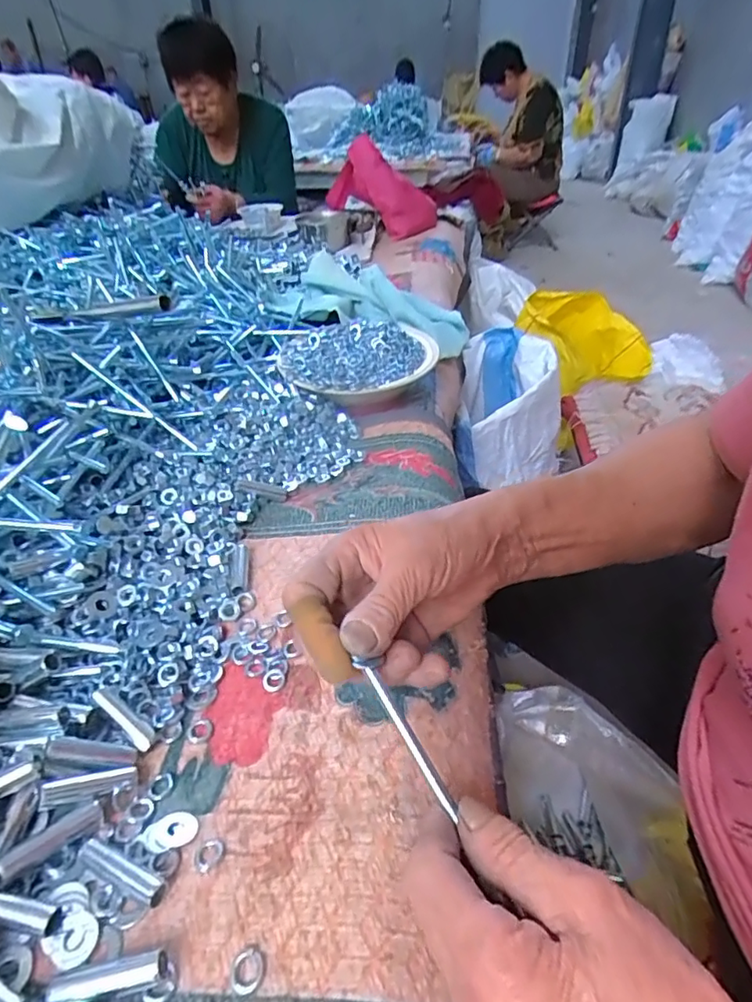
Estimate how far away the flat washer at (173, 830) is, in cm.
25.8
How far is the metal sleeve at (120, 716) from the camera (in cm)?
29.7
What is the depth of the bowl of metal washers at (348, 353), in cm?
61.1
